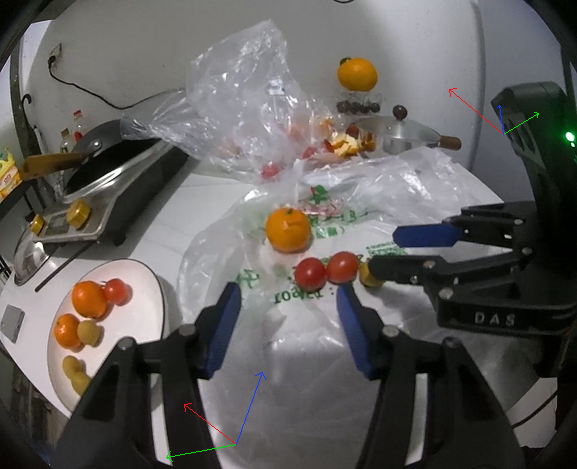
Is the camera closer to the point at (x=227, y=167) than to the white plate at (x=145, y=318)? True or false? False.
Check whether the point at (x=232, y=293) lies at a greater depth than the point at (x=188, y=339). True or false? True.
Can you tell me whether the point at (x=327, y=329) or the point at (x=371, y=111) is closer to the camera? point at (x=327, y=329)
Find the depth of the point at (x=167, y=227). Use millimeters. 285
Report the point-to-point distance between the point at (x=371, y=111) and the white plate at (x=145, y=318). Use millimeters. 578
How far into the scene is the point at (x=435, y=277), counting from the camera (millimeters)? 94
